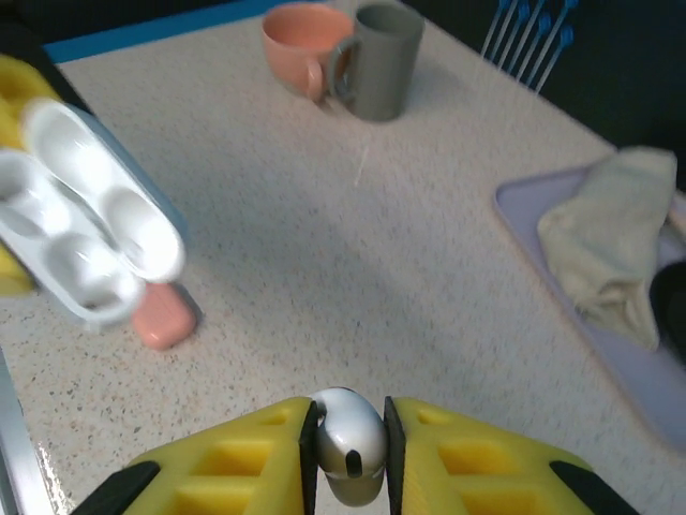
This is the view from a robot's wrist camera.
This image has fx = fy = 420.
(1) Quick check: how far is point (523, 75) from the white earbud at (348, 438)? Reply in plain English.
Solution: Close to 26.8 in.
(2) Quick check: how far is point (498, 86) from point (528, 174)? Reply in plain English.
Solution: Close to 7.4 in.
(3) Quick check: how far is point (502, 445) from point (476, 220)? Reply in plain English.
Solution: Close to 16.4 in.
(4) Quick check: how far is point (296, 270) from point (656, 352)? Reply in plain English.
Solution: Close to 13.4 in.
